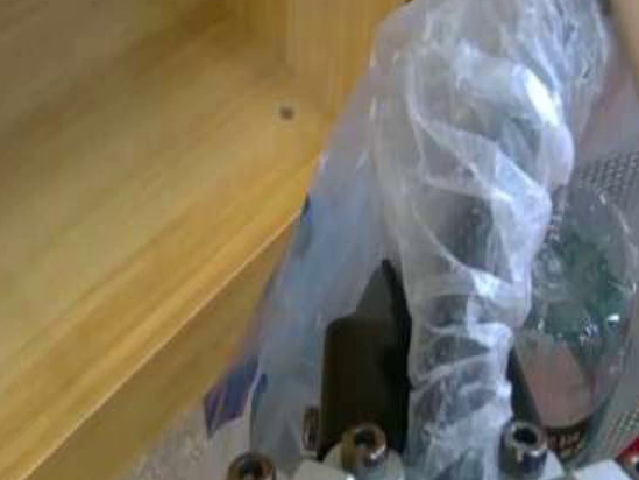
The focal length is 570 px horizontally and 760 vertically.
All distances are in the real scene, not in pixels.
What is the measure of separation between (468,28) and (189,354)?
0.352 m

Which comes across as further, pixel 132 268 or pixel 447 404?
pixel 132 268

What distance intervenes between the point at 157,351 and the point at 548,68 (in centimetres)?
33.8

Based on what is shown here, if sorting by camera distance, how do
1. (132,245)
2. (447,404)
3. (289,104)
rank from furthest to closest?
(289,104) → (132,245) → (447,404)

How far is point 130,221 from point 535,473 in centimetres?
39.9

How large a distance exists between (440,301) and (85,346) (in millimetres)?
345

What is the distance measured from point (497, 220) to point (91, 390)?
0.339 meters

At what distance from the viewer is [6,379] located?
38.0 cm

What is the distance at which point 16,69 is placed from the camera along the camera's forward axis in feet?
1.683

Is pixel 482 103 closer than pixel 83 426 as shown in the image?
Yes

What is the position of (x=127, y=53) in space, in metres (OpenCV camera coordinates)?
(-0.172, -0.124, 0.533)

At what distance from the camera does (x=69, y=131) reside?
48.4 centimetres

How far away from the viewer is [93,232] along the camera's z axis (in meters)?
0.439

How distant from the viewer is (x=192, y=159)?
481 mm

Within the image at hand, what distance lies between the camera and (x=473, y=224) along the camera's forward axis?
0.358 ft

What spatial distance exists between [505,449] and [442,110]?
0.052m

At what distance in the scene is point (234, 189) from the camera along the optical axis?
0.469 metres

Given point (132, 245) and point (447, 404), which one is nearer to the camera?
point (447, 404)

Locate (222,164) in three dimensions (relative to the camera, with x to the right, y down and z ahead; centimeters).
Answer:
(-7.9, -4.5, 48.0)

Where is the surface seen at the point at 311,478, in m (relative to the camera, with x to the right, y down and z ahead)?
(-0.001, 0.028, 0.088)

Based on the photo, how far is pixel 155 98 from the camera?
50.9cm

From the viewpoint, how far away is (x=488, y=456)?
0.315 feet

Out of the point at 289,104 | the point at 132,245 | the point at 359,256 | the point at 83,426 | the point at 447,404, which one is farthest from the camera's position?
the point at 289,104
